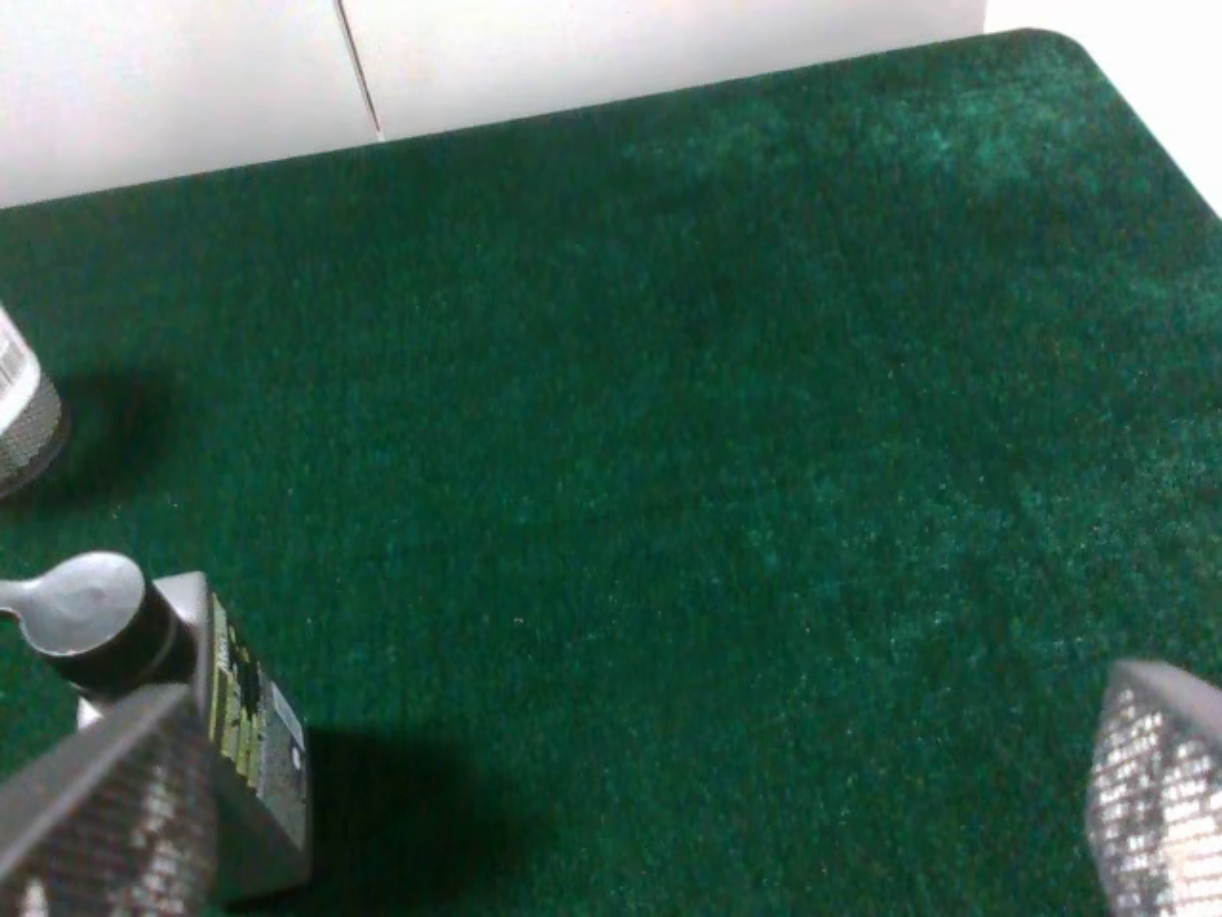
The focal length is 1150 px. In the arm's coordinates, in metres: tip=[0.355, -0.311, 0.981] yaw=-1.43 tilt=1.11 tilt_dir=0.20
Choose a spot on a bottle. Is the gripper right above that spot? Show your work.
Bottle: at (228, 736)
Where the gripper would land: below the image
Error right in the image ~ -0.134 m
Error up in the image ~ 0.104 m
Image right, in the arm's axes = (cos(yaw), sin(yaw)) = (cos(-1.43), sin(-1.43)) = (0.140, -0.990)
Image up, in the arm's axes = (-sin(yaw), cos(yaw)) = (0.990, 0.140)
Move = error right * image right + error up * image up = -0.134 * (0.140, -0.990) + 0.104 * (0.990, 0.140) = (0.084, 0.147) m
Target = tip + move = (0.355, -0.311) + (0.084, 0.147) = (0.439, -0.164) m
Distance to move = sqrt(0.084**2 + 0.147**2) = 0.169 m
Lined up (within 0.02 m)? 0.169 >= 0.02, so no
